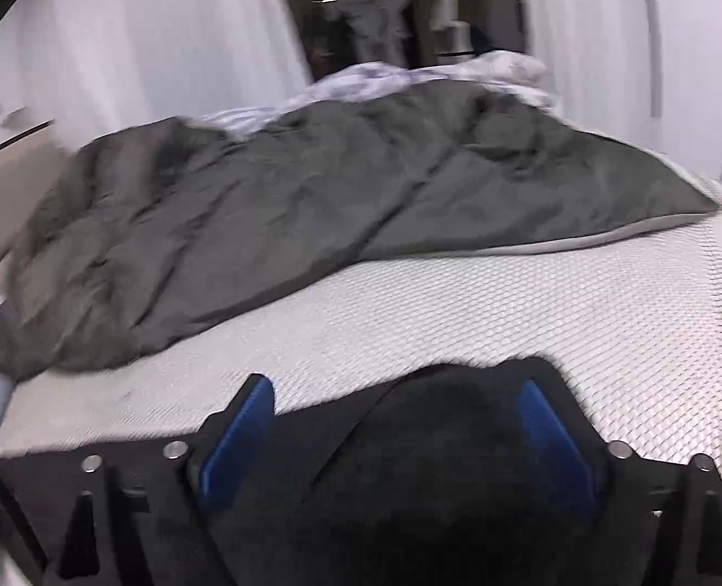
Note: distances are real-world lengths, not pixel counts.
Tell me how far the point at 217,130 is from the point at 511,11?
389.5cm

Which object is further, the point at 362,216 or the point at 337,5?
the point at 337,5

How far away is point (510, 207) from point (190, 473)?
0.430 meters

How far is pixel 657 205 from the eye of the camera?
327mm

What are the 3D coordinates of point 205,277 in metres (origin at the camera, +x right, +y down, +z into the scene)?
(-0.238, -0.021, 0.472)

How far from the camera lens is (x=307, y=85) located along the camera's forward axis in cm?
140.8

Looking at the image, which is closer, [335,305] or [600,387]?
[600,387]

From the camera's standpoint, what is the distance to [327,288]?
17.95 inches

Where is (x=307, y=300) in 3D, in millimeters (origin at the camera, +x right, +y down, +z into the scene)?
(-72, 10, 448)

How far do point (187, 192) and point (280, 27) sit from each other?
120.9 centimetres

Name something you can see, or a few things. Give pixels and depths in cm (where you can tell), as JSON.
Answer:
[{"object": "crumpled grey blanket", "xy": [326, 198], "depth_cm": 50.9}, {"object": "pants", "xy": [447, 427]}]

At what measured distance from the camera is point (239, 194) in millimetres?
534

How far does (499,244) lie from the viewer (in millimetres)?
393

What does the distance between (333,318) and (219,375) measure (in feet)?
0.522

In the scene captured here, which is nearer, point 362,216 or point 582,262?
point 582,262

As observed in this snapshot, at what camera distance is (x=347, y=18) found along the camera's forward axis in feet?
8.786

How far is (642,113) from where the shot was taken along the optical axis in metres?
1.280

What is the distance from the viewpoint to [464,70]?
39.94 inches
